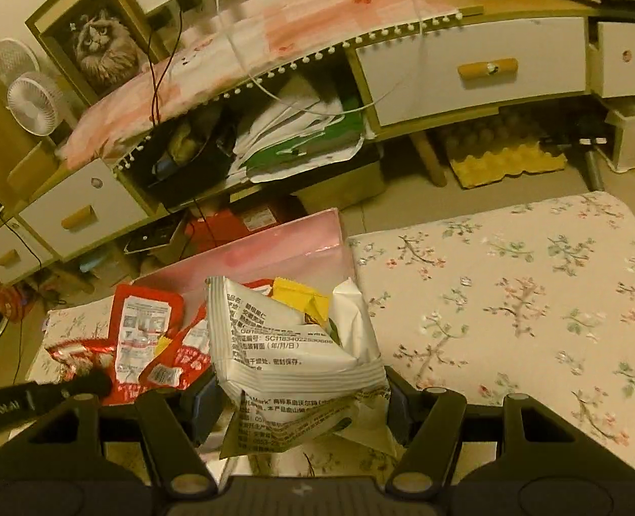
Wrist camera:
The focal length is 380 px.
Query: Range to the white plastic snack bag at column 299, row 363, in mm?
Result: 116 mm
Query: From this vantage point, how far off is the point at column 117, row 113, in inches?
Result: 25.8 in
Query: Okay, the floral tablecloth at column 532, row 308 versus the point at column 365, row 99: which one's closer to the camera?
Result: the floral tablecloth at column 532, row 308
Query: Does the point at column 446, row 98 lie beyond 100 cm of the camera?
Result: no
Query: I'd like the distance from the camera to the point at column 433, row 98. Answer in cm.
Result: 62.4 cm
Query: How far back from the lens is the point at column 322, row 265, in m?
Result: 0.360 m
